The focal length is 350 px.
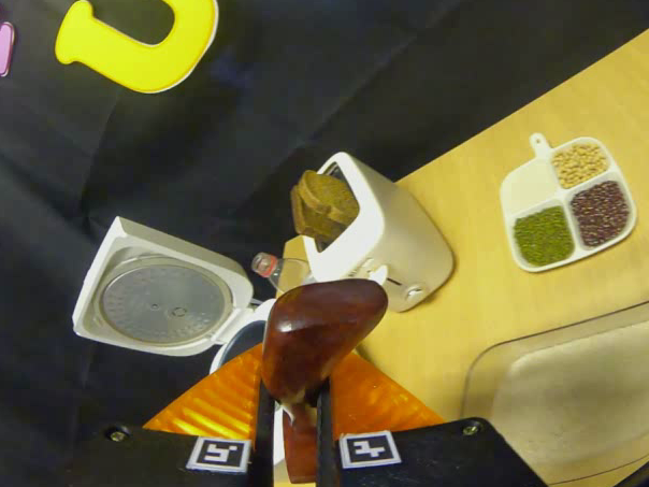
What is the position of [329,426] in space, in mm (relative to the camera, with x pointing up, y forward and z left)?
(-59, 86, -3)

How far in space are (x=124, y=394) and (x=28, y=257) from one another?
22.64 inches

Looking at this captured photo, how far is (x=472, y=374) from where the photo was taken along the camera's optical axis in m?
0.355

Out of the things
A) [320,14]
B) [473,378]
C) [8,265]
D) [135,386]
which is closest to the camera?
[473,378]

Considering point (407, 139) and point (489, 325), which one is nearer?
point (489, 325)

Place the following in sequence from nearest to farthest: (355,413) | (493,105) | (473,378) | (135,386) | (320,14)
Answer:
(355,413) → (473,378) → (320,14) → (493,105) → (135,386)

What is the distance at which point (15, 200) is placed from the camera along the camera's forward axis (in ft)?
2.499

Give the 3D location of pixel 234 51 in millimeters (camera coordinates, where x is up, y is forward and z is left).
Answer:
(341, 460, 137)

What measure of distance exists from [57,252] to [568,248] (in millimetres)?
1216

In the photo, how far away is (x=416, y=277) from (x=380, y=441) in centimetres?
34.7

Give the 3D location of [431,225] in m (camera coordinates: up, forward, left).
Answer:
(0.024, 0.438, -0.139)

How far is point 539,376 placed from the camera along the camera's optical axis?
0.280 meters

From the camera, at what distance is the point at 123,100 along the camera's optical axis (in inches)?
21.04

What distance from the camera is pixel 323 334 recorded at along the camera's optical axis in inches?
3.34

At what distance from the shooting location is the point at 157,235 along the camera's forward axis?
385 mm

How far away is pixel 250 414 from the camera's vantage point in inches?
3.59

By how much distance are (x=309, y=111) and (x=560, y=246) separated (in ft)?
1.478

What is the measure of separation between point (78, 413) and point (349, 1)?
135.0cm

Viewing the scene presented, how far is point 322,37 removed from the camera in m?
0.438

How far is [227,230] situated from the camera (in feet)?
2.694

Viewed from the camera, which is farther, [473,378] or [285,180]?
[285,180]

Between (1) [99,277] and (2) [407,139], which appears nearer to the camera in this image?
(1) [99,277]
